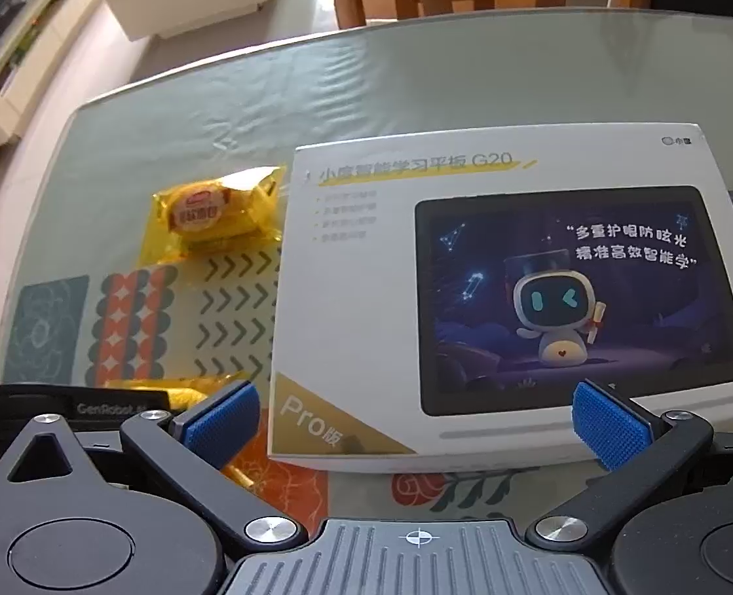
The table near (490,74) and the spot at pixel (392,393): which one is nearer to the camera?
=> spot at pixel (392,393)
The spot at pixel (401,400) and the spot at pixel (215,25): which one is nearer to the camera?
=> spot at pixel (401,400)
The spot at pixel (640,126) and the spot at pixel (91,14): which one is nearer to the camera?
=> spot at pixel (640,126)
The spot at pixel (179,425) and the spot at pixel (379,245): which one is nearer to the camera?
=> spot at pixel (179,425)
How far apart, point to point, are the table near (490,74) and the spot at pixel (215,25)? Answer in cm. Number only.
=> 184.5
